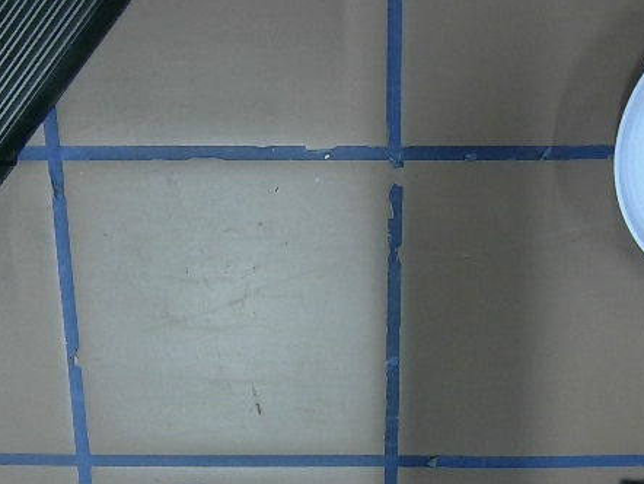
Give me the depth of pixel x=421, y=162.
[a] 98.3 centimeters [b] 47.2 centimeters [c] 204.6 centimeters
b
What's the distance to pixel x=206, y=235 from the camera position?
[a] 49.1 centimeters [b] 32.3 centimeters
a
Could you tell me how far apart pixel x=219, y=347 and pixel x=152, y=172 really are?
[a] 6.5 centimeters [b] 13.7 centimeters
b
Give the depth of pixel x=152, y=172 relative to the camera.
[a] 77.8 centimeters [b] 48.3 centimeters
b
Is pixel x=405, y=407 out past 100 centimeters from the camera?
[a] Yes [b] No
b
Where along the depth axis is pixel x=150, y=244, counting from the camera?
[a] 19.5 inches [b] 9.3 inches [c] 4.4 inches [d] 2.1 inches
a
